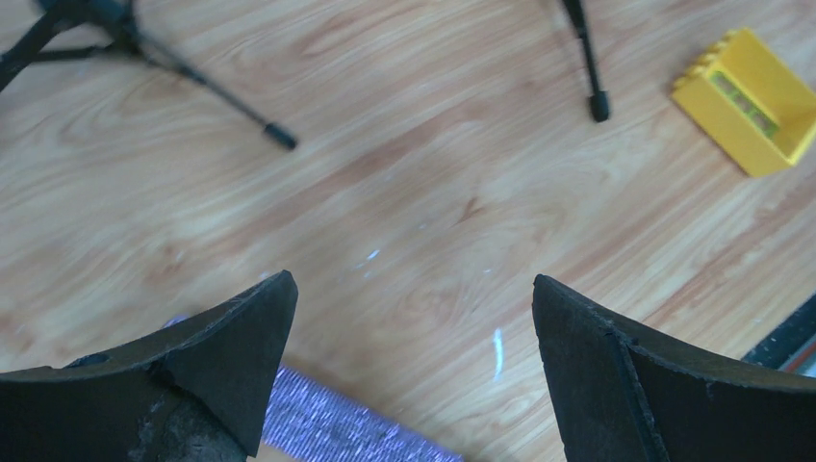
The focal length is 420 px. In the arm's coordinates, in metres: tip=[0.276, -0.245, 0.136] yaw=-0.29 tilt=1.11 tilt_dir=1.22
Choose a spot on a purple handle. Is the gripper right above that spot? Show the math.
Purple handle: pixel (338, 428)
Spot straight below the gripper: (384, 302)
Gap right in the image ≈ -0.025 m
Gap up in the image ≈ -0.069 m
Image right, in the arm's axes = (cos(yaw), sin(yaw)) = (cos(-0.29), sin(-0.29)) = (0.958, -0.286)
Image up, in the arm's axes = (-sin(yaw), cos(yaw)) = (0.286, 0.958)
Move = gap right × image right + gap up × image up = -0.025 × (0.958, -0.286) + (-0.069) × (0.286, 0.958) = (-0.044, -0.059) m
New position = tip + move = (0.276, -0.245) + (-0.044, -0.059) = (0.232, -0.304) m
Length of the move = √((-0.044)² + (-0.059)²) = 0.074 m
Lined up (within 0.02 m)? 0.074 ≥ 0.02, so no
